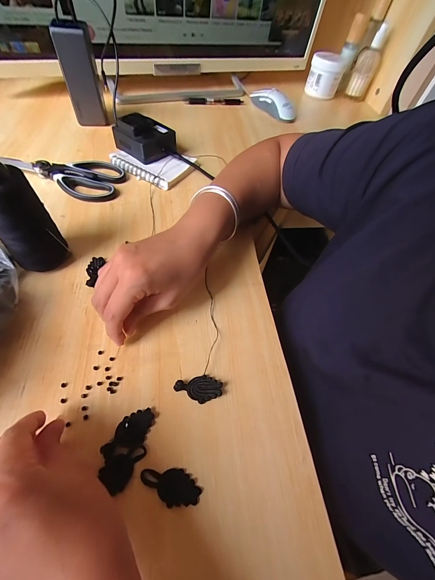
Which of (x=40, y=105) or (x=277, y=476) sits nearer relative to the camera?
(x=277, y=476)

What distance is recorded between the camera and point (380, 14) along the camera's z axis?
63.1 cm

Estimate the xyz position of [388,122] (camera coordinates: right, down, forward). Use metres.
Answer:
(0.157, -0.154, 0.231)

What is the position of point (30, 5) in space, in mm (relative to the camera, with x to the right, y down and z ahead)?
(-318, -485, 428)

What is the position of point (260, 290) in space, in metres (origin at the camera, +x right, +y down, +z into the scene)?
(0.052, 0.000, 0.303)

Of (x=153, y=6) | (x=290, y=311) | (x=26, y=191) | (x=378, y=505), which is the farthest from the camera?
(x=153, y=6)

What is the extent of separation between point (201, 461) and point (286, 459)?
69 millimetres

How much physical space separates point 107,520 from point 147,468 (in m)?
0.061

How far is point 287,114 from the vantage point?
0.567 metres

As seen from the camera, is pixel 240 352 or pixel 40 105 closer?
pixel 240 352

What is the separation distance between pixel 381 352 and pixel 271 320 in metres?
0.107

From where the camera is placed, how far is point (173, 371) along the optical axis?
237 millimetres

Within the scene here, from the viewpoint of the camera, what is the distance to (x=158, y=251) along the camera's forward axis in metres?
0.215

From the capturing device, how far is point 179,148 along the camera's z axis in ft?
1.478

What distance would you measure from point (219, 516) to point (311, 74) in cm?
91.6

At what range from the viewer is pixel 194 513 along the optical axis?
0.183 meters

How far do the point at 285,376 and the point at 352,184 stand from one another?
200mm

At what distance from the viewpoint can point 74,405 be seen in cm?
21.2

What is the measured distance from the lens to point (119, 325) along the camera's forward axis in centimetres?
21.4

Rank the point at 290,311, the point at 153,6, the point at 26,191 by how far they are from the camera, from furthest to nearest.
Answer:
the point at 153,6, the point at 290,311, the point at 26,191

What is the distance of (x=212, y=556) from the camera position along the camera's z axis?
173 mm

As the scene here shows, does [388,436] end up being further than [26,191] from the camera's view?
No

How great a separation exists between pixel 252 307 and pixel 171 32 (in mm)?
629
